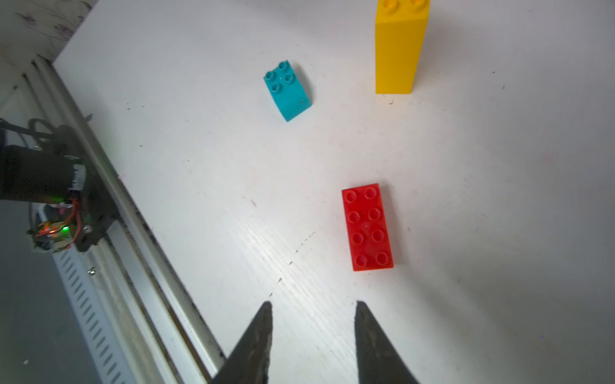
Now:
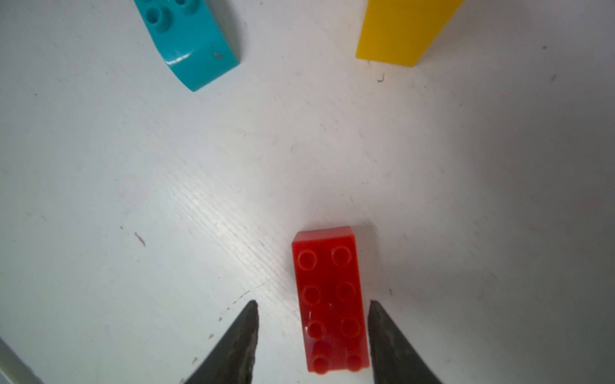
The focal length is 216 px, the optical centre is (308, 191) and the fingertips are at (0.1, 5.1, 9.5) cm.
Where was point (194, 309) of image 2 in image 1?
[281, 245]
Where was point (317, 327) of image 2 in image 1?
[357, 236]
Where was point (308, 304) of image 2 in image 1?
[352, 222]
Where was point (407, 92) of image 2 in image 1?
[408, 107]
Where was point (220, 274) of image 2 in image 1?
[298, 222]
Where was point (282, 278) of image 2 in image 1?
[335, 223]
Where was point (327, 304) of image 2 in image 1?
[363, 221]
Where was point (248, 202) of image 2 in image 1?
[315, 178]
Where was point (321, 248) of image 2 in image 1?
[358, 190]
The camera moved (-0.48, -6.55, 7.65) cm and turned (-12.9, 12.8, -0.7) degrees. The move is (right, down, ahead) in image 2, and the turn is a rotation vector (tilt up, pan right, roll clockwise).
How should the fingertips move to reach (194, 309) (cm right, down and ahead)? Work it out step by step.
In image 1: (281, 245)
Lens distortion: small
Corrected for the turn = (281, 245) rotated by (12.9, -12.8, 0.7) degrees = (231, 196)
Shift in y = 196 − 309 = -113 px
Pixels from centre = 196 − 191 = 5 px
Depth = (focal length × move down − pixels from centre × move ahead) ÷ shift = (216 × (-6.55) − 5 × 7.65) ÷ (-113) = (-1414.8 − 38.25) ÷ (-113) = -1453.05 ÷ (-113) = 12.9 cm
Right of the camera ≈ -6.9 cm
Down from the camera ≈ 6.7 cm
Offset = (right, down, depth) − fingertips = (-6.9, 6.7, 12.9) − (0.1, 5.1, 9.5) = (-7.0, 1.6, 3.4) cm
Between the fingers? no
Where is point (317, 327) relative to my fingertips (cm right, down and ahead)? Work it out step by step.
In image 1: (357, 236)
Lens distortion: small
Corrected for the turn = (357, 236) rotated by (12.9, -12.8, 0.7) degrees = (307, 186)
Shift in y = 186 − 327 = -141 px
Pixels from centre = 186 − 191 = -5 px
Depth = (focal length × move down − pixels from centre × move ahead) ÷ shift = (216 × (-6.55) − (-5) × 7.65) ÷ (-141) = (-1414.8 − (-38.25)) ÷ (-141) = -1376.55 ÷ (-141) = 9.8 cm
Right of the camera ≈ 0.4 cm
Down from the camera ≈ 5.8 cm
Offset = (right, down, depth) − fingertips = (0.4, 5.8, 9.8) − (0.1, 5.1, 9.5) = (0.3, 0.7, 0.3) cm
Between the fingers? yes
